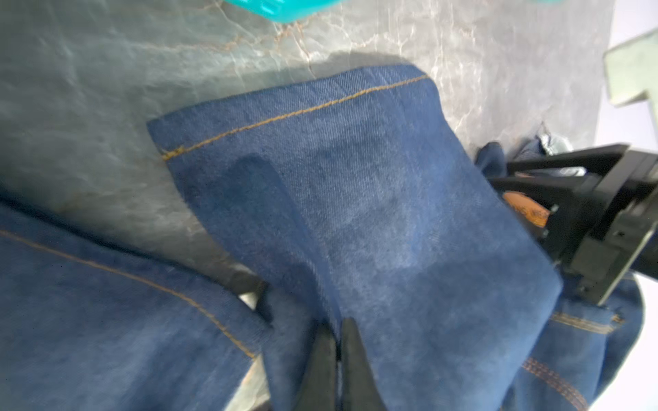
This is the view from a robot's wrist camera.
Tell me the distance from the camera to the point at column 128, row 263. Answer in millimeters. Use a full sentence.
The depth at the point at column 128, row 263 is 94 millimeters.

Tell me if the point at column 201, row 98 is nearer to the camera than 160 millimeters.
yes

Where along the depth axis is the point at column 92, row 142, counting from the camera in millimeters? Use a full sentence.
The camera is separated from the point at column 92, row 142 by 89 millimeters.

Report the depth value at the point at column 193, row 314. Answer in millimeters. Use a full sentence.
The point at column 193, row 314 sits 103 millimeters from the camera.

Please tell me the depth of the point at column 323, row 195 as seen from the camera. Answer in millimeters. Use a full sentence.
Measured from the camera, the point at column 323, row 195 is 128 millimeters away.

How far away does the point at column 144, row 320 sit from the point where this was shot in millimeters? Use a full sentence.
The camera is separated from the point at column 144, row 320 by 94 millimeters.

